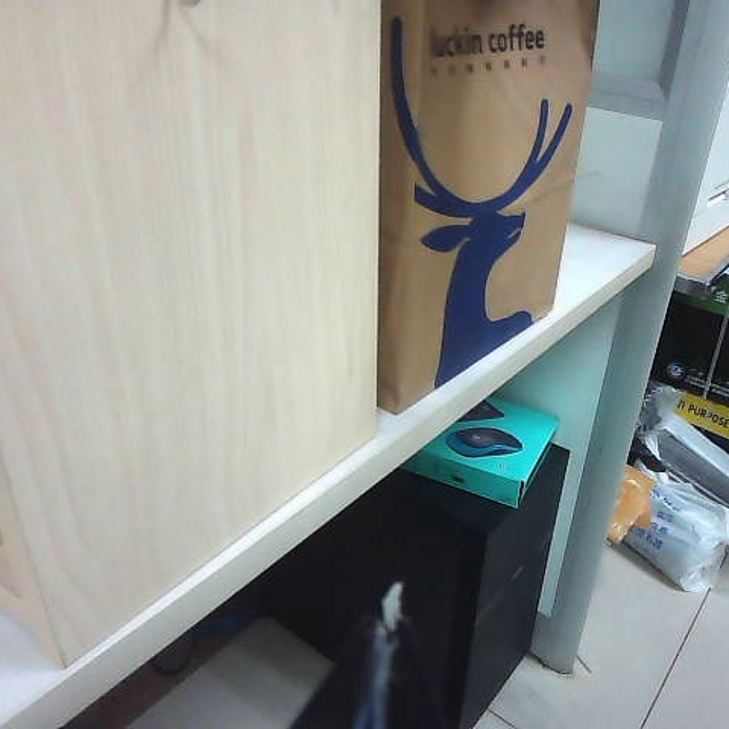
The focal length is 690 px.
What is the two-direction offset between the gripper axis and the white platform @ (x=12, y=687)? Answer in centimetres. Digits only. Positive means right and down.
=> [-15.8, 15.2]
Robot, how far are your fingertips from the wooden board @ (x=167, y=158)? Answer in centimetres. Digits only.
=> 19.7
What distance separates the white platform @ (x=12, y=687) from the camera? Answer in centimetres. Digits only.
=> 25.9
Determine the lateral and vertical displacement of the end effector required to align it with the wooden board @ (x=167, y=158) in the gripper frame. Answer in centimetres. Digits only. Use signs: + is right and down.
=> [-9.0, -2.7]
